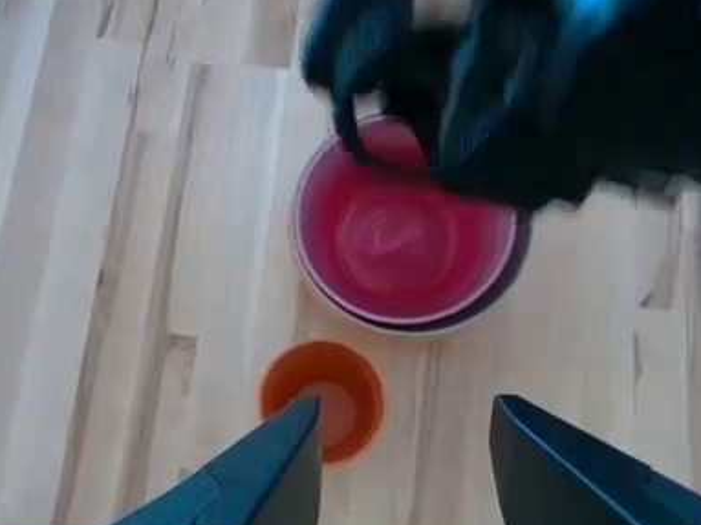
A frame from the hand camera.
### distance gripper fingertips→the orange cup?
About 285 mm.

